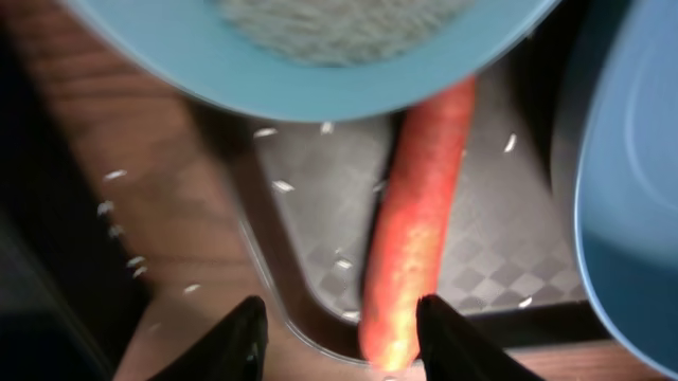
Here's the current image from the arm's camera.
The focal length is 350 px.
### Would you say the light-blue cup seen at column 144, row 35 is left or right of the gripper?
left

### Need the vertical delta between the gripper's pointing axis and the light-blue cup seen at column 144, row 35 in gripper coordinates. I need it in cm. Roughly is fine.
7 centimetres up

